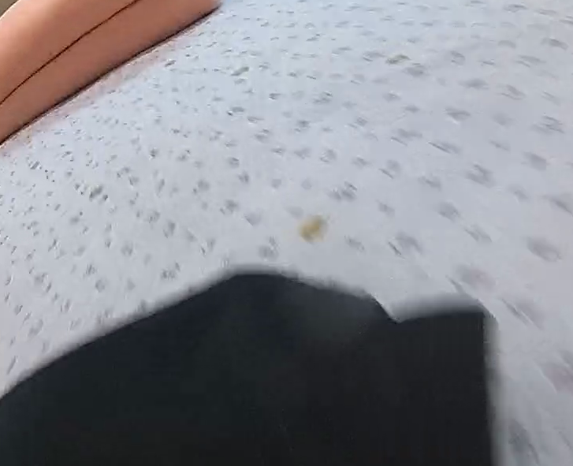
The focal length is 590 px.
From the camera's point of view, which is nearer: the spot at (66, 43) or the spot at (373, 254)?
It's the spot at (373, 254).
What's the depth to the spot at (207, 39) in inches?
32.5 inches from the camera.
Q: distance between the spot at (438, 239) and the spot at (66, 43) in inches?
Estimated: 33.2 inches.
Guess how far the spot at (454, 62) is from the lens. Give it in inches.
Somewhere near 18.7 inches.
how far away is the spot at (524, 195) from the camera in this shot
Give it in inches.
Approximately 13.1 inches.
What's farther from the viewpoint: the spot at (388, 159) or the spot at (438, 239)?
The spot at (388, 159) sits farther back.
